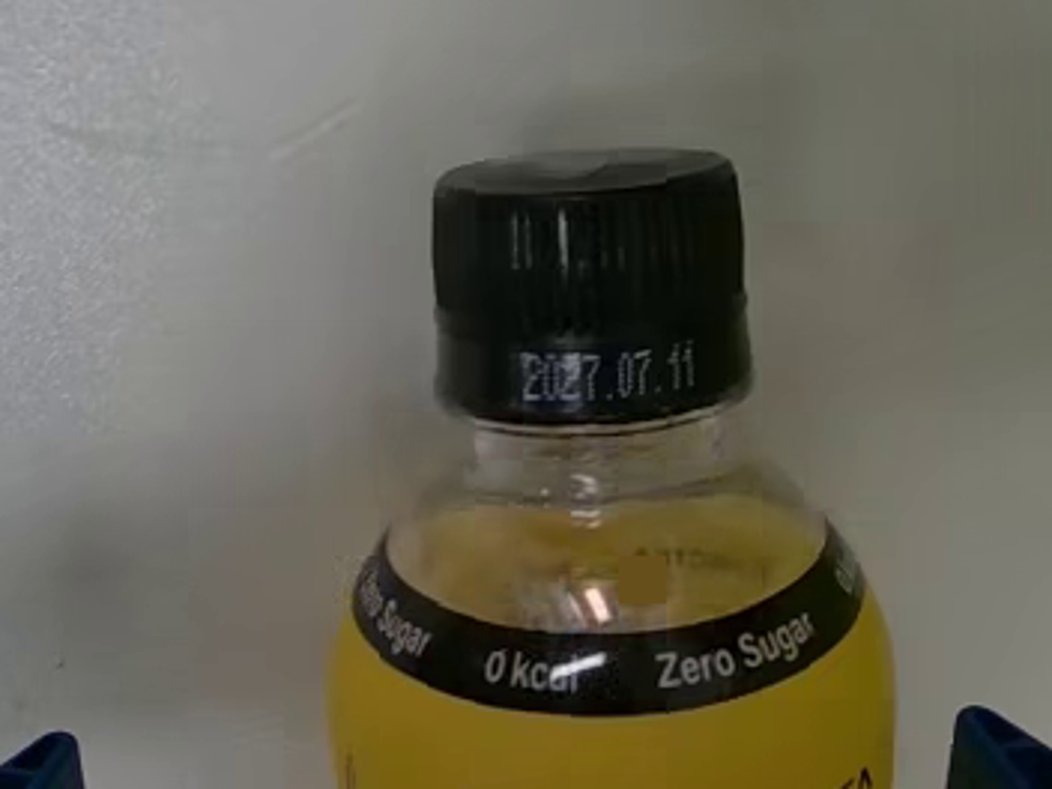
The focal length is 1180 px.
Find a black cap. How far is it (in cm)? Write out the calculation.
Pixel: (545, 288)
Endpoints: (438, 295), (743, 280)
Size in pixels = √((743 - 438)² + (295 - 280)²) = 305 px
Physical size ≈ 2.9 cm
Depth = focal length · physical size / size in pixels = 1180 · 2.9 / 305 = 11.2 cm
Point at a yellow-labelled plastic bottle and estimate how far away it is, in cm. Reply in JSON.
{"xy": [614, 766], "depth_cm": 10.3}
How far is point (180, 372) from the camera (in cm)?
14.4
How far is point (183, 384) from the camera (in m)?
0.145
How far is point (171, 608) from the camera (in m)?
0.154
